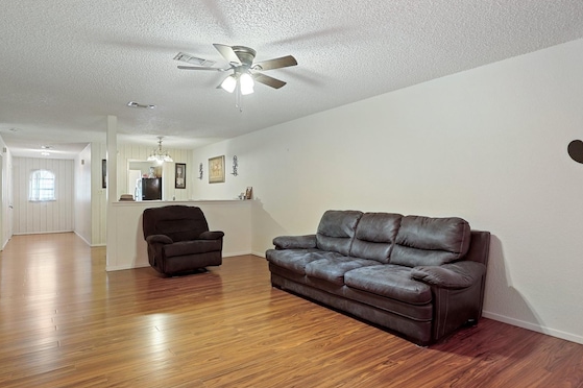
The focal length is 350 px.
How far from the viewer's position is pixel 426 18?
2427 mm

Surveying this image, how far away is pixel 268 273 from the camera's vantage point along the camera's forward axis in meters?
5.11

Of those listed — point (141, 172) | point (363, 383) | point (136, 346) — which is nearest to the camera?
point (363, 383)

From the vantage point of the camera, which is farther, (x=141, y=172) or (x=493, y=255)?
(x=141, y=172)

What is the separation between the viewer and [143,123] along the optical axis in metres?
6.06

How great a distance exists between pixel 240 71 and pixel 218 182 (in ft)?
17.7

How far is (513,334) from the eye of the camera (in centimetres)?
299

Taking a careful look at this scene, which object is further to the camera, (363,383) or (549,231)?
(549,231)

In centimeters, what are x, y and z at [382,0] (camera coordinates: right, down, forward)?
(58, -123, 219)

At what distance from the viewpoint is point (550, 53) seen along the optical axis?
9.56ft

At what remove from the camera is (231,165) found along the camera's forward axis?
25.2 feet

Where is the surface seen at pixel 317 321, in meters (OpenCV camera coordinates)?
(0.24, 1.16, 3.24)

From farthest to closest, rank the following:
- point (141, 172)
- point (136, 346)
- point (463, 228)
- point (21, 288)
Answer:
point (141, 172)
point (21, 288)
point (463, 228)
point (136, 346)

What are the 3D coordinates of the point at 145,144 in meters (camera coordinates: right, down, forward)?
(-3.64, -1.24, 8.66)

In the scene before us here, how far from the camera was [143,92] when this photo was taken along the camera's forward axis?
13.6ft

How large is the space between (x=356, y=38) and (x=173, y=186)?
25.0 ft

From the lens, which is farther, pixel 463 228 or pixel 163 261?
pixel 163 261

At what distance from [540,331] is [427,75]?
2.57 m

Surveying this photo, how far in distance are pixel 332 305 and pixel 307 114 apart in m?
3.01

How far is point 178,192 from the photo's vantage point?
9.45 m

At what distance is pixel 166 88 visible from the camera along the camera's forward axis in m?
4.03

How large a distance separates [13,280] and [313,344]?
443cm

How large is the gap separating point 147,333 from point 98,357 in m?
0.46
